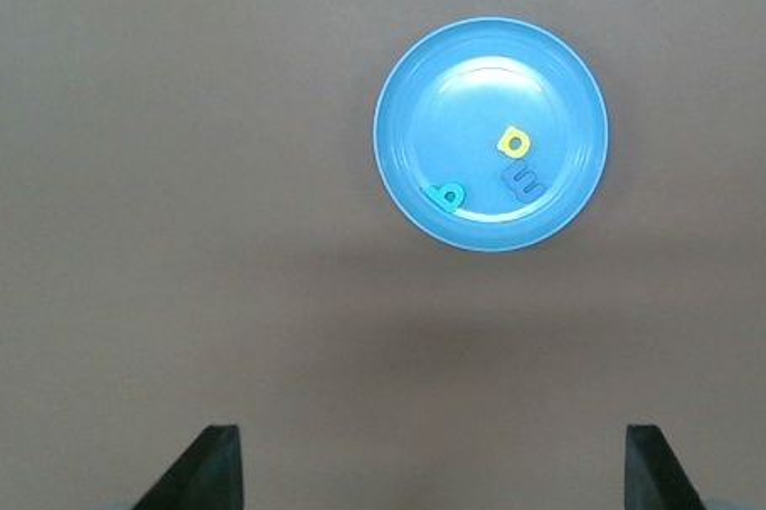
The horizontal and vertical correction to target the blue plate at (x=492, y=133) is 23 mm right and 77 mm up.
The forward offset of the blue plate at (x=492, y=133) from the gripper's fingertips along the approach axis is 411 mm.
